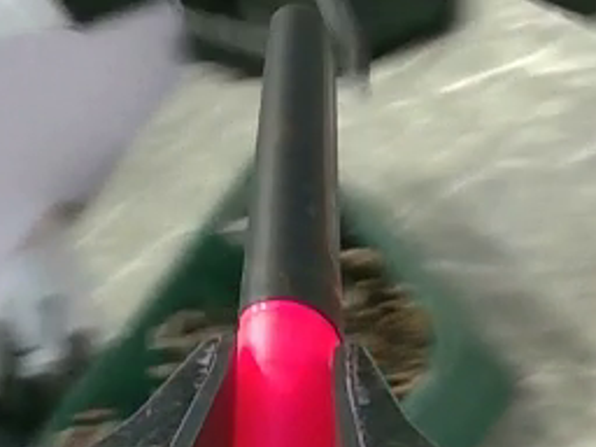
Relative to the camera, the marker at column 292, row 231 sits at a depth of 16.1 centimetres.
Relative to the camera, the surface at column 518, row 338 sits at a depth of 51.7 centimetres.
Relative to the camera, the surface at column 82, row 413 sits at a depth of 67.4 centimetres.
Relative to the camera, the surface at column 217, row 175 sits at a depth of 81.3 centimetres.
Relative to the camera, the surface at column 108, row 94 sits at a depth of 94.7 centimetres.
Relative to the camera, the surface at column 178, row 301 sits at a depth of 65.0 centimetres.
